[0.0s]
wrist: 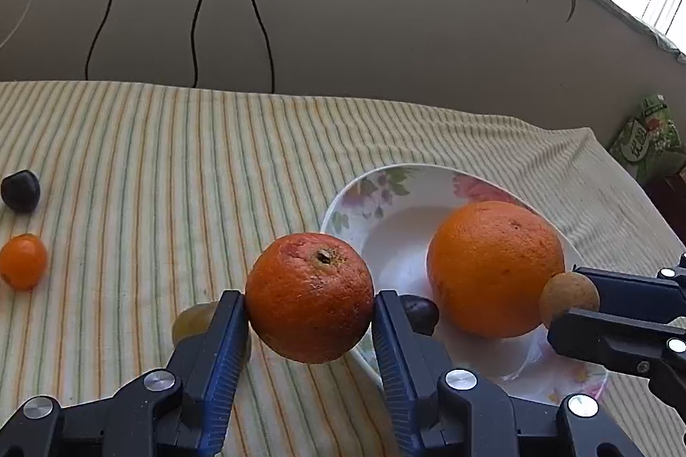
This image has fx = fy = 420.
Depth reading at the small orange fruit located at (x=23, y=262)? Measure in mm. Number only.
158
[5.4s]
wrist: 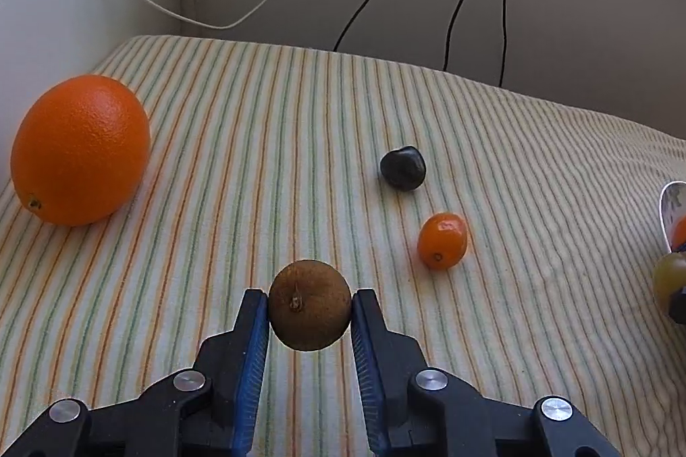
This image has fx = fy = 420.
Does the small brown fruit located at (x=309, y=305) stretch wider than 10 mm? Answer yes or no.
yes
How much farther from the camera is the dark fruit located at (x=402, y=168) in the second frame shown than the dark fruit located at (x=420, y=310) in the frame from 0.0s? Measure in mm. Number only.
36
